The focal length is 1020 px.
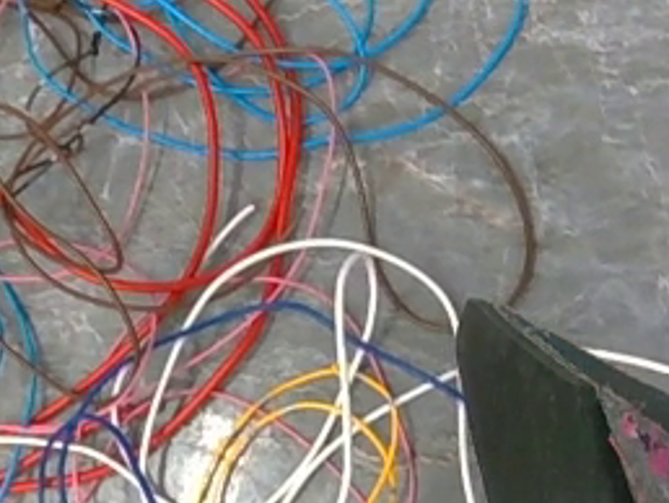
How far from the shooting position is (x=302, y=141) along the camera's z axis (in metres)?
0.32

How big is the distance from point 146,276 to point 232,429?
0.06 metres

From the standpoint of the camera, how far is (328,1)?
1.099 ft

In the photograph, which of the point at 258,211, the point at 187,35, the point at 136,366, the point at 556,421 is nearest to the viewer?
the point at 556,421

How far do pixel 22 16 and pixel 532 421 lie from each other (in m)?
0.28

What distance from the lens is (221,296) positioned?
30.5 cm

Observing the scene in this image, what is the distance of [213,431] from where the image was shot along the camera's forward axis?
0.30m

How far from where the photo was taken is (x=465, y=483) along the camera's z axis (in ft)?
0.94

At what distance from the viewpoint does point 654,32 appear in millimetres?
310

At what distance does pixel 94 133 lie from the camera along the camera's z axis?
0.34 m

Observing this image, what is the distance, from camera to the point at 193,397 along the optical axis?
11.93 inches

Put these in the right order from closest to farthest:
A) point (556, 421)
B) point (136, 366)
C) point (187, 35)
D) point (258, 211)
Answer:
point (556, 421), point (136, 366), point (258, 211), point (187, 35)

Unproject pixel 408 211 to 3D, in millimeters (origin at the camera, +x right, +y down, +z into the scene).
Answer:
(21, -12, 311)

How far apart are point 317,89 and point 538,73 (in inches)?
2.66

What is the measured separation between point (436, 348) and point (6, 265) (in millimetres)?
145

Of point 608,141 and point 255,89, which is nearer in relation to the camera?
point 608,141

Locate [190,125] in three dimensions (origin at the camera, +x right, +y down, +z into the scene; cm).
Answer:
(-4.8, -4.2, 33.2)

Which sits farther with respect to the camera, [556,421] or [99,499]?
[99,499]

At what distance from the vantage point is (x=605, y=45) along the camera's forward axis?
0.31 metres

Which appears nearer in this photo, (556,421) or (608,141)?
(556,421)

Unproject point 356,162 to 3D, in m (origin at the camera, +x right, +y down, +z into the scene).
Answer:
(0.006, -0.028, 0.318)

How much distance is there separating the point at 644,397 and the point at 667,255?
19.1cm

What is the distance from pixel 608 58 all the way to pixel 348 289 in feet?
0.34
